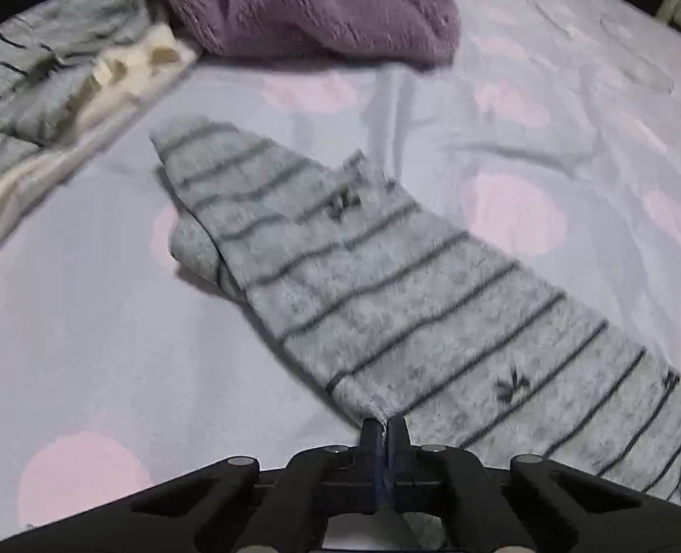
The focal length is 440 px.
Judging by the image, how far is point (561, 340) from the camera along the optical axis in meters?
0.193

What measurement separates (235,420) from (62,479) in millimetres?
83

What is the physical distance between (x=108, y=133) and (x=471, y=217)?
0.240 meters

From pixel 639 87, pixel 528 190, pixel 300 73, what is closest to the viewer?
pixel 528 190

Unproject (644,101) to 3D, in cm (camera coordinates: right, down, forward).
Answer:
(38.4, -24.5, 44.3)

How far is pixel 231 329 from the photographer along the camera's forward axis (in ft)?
0.620

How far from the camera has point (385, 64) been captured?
340 mm

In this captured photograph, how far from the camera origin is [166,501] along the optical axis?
0.074 metres

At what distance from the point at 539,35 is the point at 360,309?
1.730 feet

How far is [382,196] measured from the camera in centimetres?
23.7

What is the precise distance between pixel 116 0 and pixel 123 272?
0.844 ft

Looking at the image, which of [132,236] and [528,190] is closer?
[132,236]

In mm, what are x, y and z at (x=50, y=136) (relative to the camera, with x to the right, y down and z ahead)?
(-183, -92, 223)

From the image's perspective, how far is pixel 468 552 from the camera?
0.184 feet

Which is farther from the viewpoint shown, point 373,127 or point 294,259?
point 373,127

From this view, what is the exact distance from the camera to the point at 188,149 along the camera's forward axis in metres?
0.236

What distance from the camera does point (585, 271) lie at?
23.6 centimetres

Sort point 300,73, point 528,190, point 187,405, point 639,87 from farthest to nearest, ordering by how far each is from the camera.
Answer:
point 639,87
point 300,73
point 528,190
point 187,405

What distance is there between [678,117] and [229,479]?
66.2 centimetres

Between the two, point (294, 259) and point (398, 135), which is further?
point (398, 135)

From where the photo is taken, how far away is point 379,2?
31.3 centimetres

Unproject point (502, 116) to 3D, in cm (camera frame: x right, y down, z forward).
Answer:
(12.7, -13.3, 32.3)

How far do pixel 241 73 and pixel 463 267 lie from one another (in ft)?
0.758
